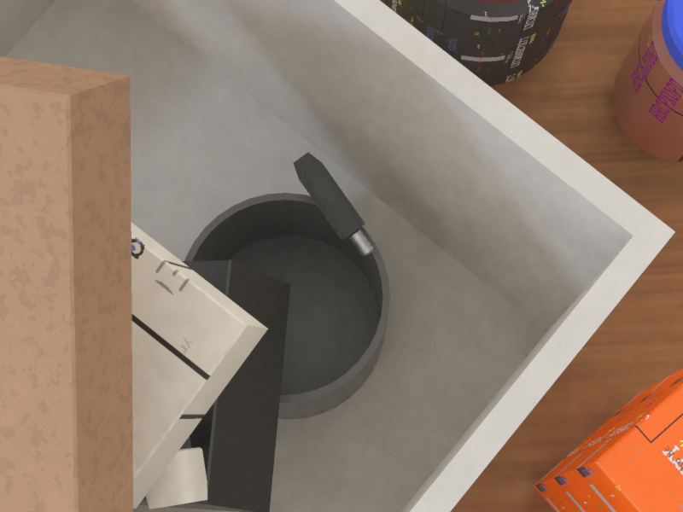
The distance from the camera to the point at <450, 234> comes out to 68.4 centimetres.
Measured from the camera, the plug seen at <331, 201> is 63.3 centimetres away.
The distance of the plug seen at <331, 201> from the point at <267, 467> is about 11.2 centimetres.
